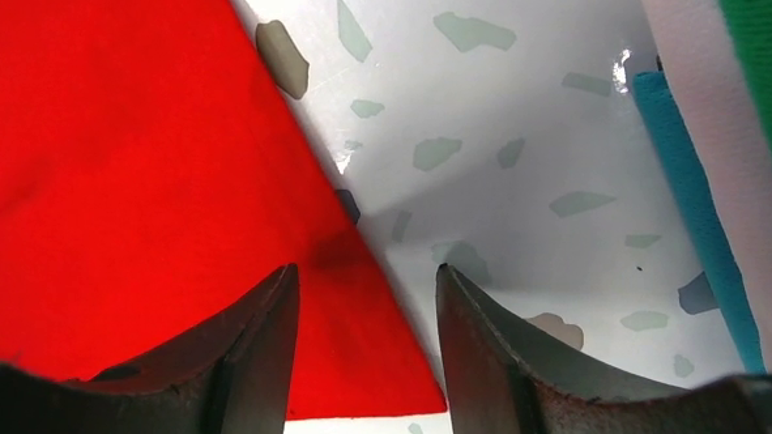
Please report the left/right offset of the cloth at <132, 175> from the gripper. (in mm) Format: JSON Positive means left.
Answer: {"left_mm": 76}
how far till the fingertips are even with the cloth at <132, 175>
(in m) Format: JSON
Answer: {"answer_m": 0.03}
